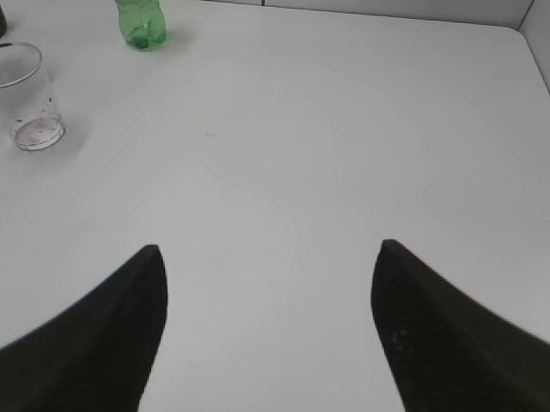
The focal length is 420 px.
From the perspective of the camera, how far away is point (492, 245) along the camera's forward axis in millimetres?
382

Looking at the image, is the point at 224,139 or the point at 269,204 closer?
the point at 269,204

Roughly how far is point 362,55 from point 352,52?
0.044ft

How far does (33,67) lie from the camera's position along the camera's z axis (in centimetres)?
42.1

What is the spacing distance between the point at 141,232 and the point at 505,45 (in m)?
0.545

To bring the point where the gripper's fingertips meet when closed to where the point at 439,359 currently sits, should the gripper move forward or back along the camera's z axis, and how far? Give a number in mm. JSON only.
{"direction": "back", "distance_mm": 38}

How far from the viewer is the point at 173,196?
40.8cm

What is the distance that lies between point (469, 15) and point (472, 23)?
0.013 meters

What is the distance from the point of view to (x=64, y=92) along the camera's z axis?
504mm

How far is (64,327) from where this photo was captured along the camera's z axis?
7.7 cm

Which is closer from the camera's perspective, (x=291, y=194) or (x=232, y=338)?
(x=232, y=338)

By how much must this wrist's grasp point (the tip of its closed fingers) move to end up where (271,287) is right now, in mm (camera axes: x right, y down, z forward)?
(-3, 55, 229)

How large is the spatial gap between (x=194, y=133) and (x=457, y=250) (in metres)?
0.291

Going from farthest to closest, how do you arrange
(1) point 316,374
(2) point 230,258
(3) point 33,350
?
(2) point 230,258, (1) point 316,374, (3) point 33,350

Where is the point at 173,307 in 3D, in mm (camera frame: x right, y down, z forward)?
(-82, 93, 336)

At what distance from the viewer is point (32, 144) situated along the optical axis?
0.432 meters

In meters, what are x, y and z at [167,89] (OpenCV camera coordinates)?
(-0.133, -0.122, 0.513)

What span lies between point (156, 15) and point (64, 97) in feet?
0.517

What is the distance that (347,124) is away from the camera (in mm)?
482

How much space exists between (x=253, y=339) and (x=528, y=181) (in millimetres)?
320

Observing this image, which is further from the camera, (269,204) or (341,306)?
(269,204)

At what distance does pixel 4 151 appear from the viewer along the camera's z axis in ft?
1.443

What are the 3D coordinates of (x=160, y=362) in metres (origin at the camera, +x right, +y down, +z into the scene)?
(-0.085, 0.126, 0.310)

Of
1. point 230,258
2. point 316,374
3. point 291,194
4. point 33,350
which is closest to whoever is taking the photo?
point 33,350

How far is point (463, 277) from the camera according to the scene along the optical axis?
0.361m

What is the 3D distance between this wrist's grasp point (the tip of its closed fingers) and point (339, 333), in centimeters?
22.8

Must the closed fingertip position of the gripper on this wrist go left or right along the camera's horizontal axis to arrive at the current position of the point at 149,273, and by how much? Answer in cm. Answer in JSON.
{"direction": "left", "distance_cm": 3.0}
